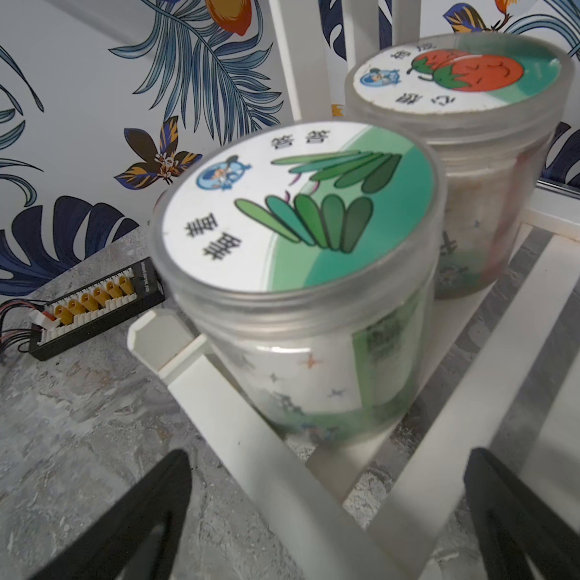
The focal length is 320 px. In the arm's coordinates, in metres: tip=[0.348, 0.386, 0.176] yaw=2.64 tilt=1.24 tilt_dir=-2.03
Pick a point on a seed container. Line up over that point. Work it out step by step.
Seed container: pixel (298, 282)
Where the gripper would land: (342, 493)
Gap right in the image ≈ -0.001 m
Gap up in the image ≈ 0.019 m
Image right, in the arm's axes = (cos(yaw), sin(yaw)) = (cos(2.64), sin(2.64)) = (-0.877, 0.481)
Image up, in the arm's axes = (-sin(yaw), cos(yaw)) = (-0.481, -0.877)
Move = gap right × image right + gap up × image up = -0.001 × (-0.877, 0.481) + 0.019 × (-0.481, -0.877) = (-0.008, -0.017) m
Target = tip + move = (0.348, 0.386) + (-0.008, -0.017) = (0.340, 0.369) m
Distance to move = √((-0.008)² + (-0.017)²) = 0.019 m
Already lined up (within 0.02 m)? 0.019 < 0.02, so yes
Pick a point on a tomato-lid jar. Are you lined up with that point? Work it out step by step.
Tomato-lid jar: pixel (459, 86)
Where the gripper would land: (342, 493)
Gap right in the image ≈ 0.053 m
Gap up in the image ≈ 0.099 m
Image right, in the arm's axes = (cos(yaw), sin(yaw)) = (cos(2.64), sin(2.64)) = (-0.877, 0.481)
Image up, in the arm's axes = (-sin(yaw), cos(yaw)) = (-0.481, -0.877)
Move = gap right × image right + gap up × image up = 0.053 × (-0.877, 0.481) + 0.099 × (-0.481, -0.877) = (-0.094, -0.061) m
Target = tip + move = (0.348, 0.386) + (-0.094, -0.061) = (0.254, 0.325) m
Distance to move = √((-0.094)² + (-0.061)²) = 0.112 m
Lined up (within 0.02 m)? 0.112 ≥ 0.02, so no
